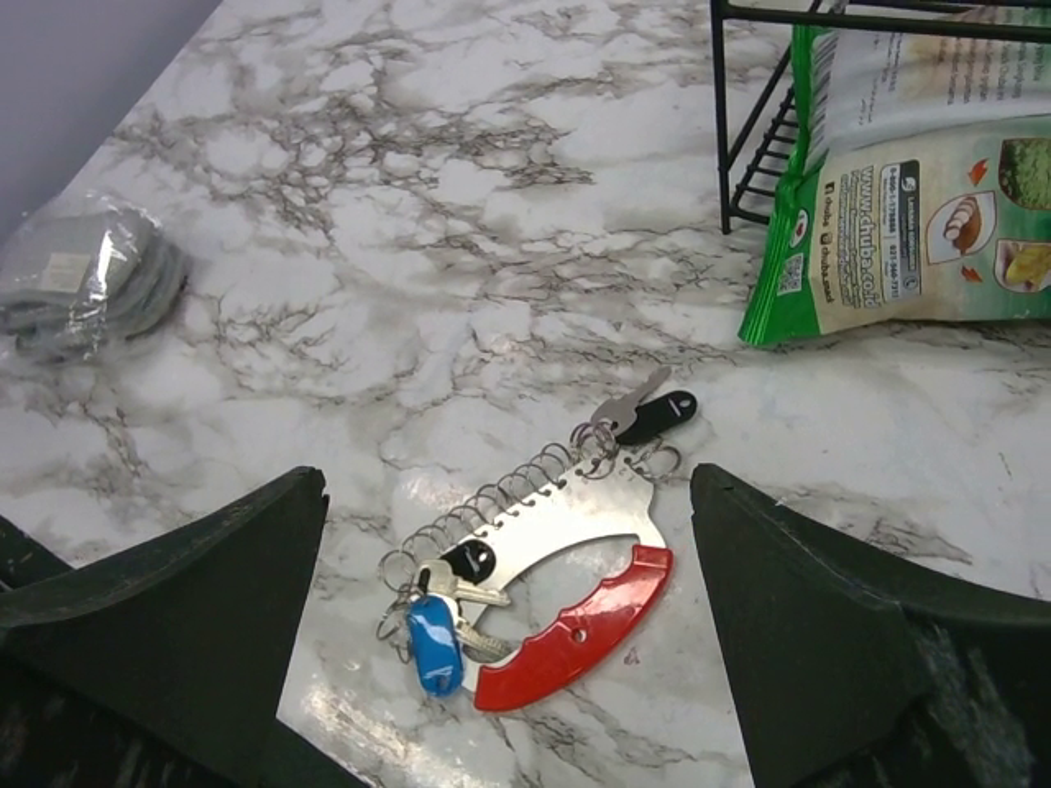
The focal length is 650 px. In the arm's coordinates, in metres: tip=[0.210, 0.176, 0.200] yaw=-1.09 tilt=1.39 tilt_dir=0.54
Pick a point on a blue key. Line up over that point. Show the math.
Blue key: at (432, 627)
Going straight down, the gripper lands at: (630, 621)
Gap right in the picture ≈ -0.098 m
Gap up in the picture ≈ 0.003 m
Picture right, in the arm's axes = (cos(yaw), sin(yaw)) = (cos(-1.09), sin(-1.09)) = (0.462, -0.887)
Picture up, in the arm's axes = (-sin(yaw), cos(yaw)) = (0.887, 0.462)
Move = gap right × picture right + gap up × picture up = -0.098 × (0.462, -0.887) + 0.003 × (0.887, 0.462) = (-0.043, 0.088) m
Goal = tip + move = (0.210, 0.176) + (-0.043, 0.088) = (0.167, 0.264) m
Length of the move = √((-0.043)² + 0.088²) = 0.098 m
Lined up to begin with (within 0.02 m)? 0.098 ≥ 0.02, so no
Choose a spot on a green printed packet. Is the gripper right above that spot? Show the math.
Green printed packet: at (925, 225)
Going straight down, the gripper lands at: (630, 621)
Gap right in the picture ≈ 0.150 m
Gap up in the picture ≈ 0.141 m
Picture right, in the arm's axes = (cos(yaw), sin(yaw)) = (cos(-1.09), sin(-1.09)) = (0.462, -0.887)
Picture up, in the arm's axes = (-sin(yaw), cos(yaw)) = (0.887, 0.462)
Move = gap right × picture right + gap up × picture up = 0.150 × (0.462, -0.887) + 0.141 × (0.887, 0.462) = (0.194, -0.068) m
Goal = tip + move = (0.210, 0.176) + (0.194, -0.068) = (0.404, 0.108) m
Length of the move = √(0.194² + (-0.068)²) = 0.206 m
Lined up (within 0.02 m)? 0.206 ≥ 0.02, so no
